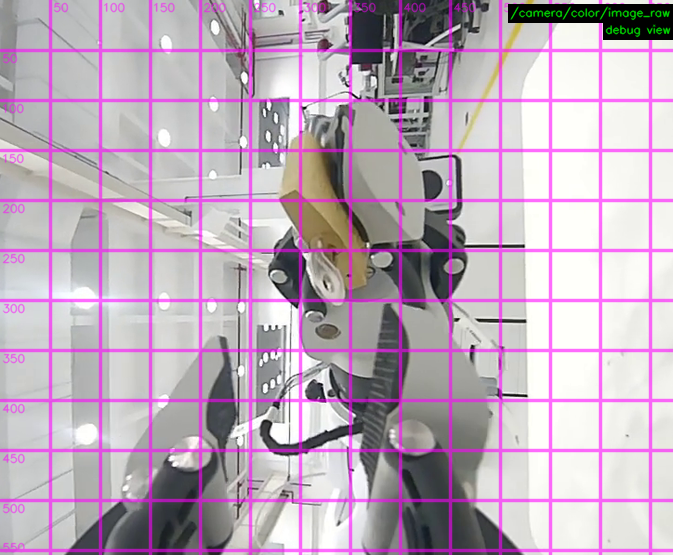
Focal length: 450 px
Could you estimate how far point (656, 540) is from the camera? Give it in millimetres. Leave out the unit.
319
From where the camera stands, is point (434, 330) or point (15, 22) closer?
point (434, 330)
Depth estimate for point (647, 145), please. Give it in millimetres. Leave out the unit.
369
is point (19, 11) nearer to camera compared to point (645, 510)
no
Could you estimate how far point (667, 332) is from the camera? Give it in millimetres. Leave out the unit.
335
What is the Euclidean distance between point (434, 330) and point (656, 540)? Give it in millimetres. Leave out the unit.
330
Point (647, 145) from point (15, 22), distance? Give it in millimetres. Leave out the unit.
5159
